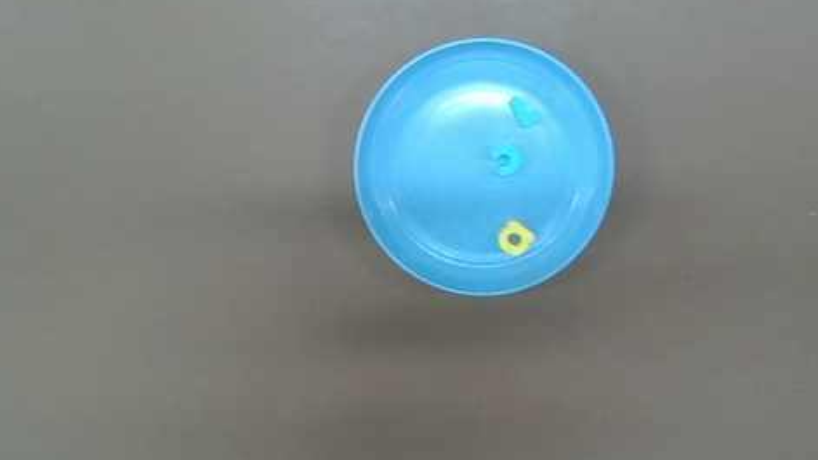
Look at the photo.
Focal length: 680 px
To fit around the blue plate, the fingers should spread 199 mm.
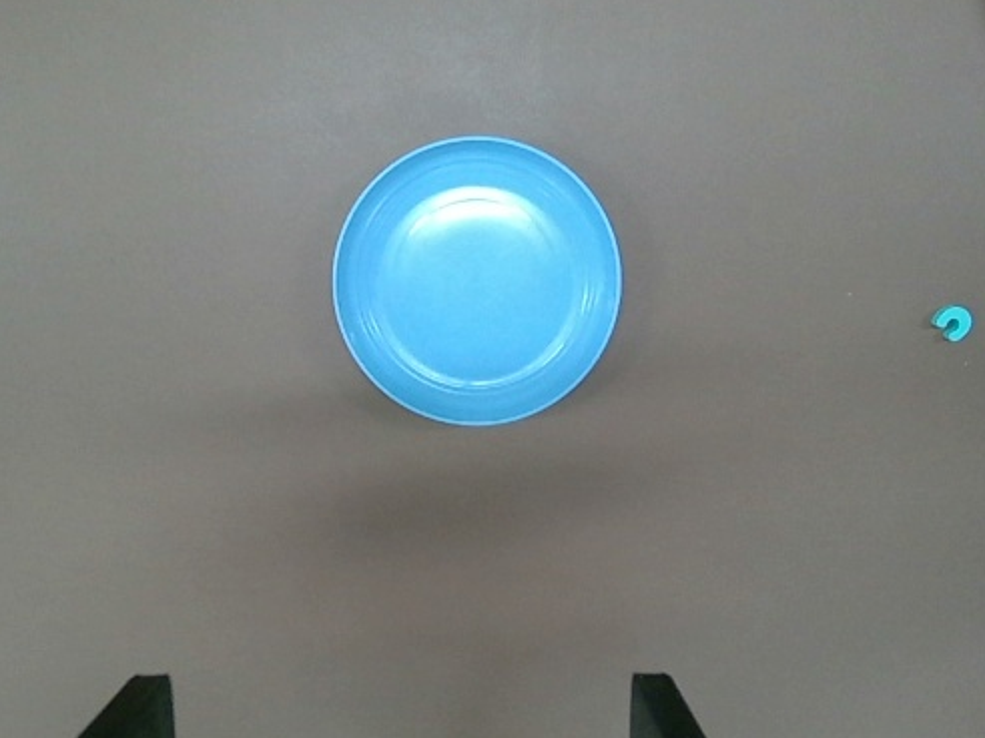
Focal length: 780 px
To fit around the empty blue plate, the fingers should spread 200 mm.
